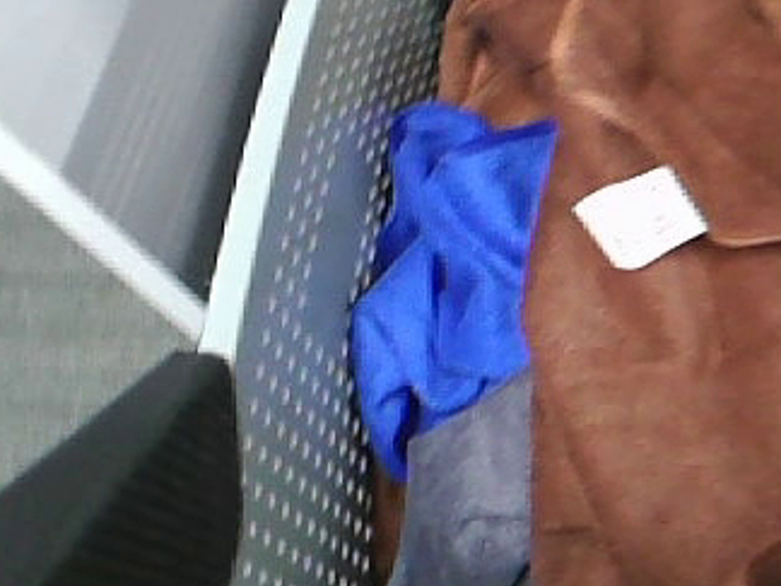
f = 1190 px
For the fingers to line up with the small white tag @ [637, 215], the hand should shift 3.4 cm to the right.
The lateral move that lines the hand up with the grey cloth @ [461, 560] is 2.1 cm to the left.
The side-to-side move that centers the gripper on the towel @ [712, 367] is 5.5 cm to the right.
Seen from the wrist camera, the grey cloth @ [461, 560] sits off the gripper axis vertically, at 18.3 cm down.
Straight-line range from the fingertips to the blue cloth @ [449, 247]: 30.3 cm.
